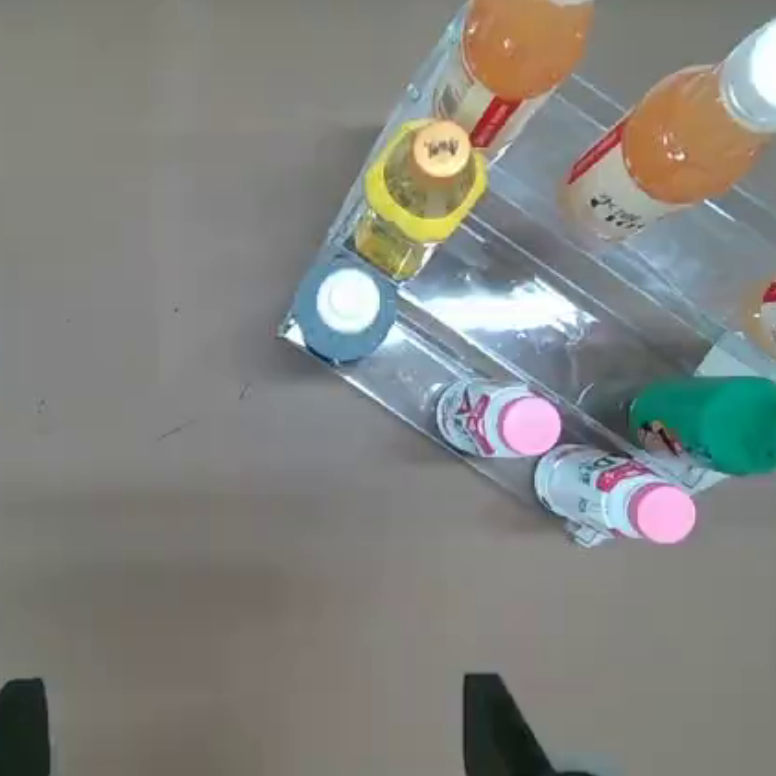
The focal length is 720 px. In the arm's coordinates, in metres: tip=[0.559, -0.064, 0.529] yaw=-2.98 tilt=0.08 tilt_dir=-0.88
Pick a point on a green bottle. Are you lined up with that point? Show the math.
Green bottle: at (743, 426)
Going straight down, the gripper lands at: (316, 462)
Error right in the image ≈ 0.266 m
Error up in the image ≈ 0.041 m
Image right, in the arm's axes = (cos(yaw), sin(yaw)) = (cos(-2.98), sin(-2.98)) = (-0.987, -0.161)
Image up, in the arm's axes = (-sin(yaw), cos(yaw)) = (0.161, -0.987)
Move = error right × image right + error up × image up = 0.266 × (-0.987, -0.161) + 0.041 × (0.161, -0.987) = (-0.256, -0.083) m
Target = tip + move = (0.559, -0.064) + (-0.256, -0.083) = (0.303, -0.147) m
Length of the move = √((-0.256)² + (-0.083)²) = 0.269 m
Lined up (within 0.02 m)? 0.269 ≥ 0.02, so no
